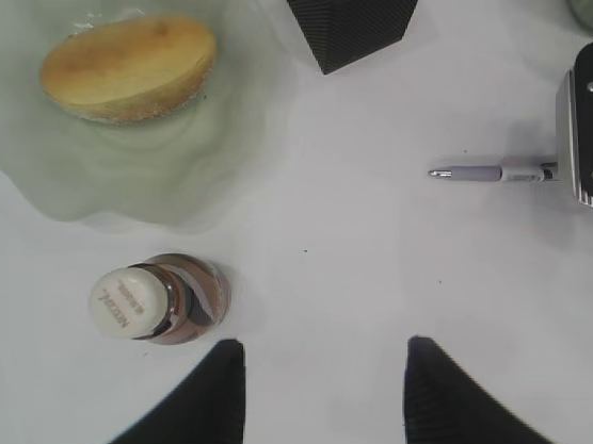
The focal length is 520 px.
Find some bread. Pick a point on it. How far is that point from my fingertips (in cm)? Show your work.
Where the fingertips would meet: pixel (325, 375), depth: about 12.0 cm
Bread: pixel (129, 66), depth: about 34.6 cm
Ahead = object depth - fingertip depth = 34.6 - 12.0 = 22.6 cm
Right of the fingertips: about -12.4 cm
Down from the fingertips: about -14.4 cm
Total distance = sqrt(ahead^2 + right^2 + down^2) = sqrt(22.6^2 + (-12.4)^2 + (-14.4)^2) = 29.5 cm
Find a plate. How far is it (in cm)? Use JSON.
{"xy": [135, 160], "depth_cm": 40.1}
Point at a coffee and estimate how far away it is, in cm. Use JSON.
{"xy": [157, 301], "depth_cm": 24.5}
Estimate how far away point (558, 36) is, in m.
0.426
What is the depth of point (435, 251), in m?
0.408
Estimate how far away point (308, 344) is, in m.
0.398
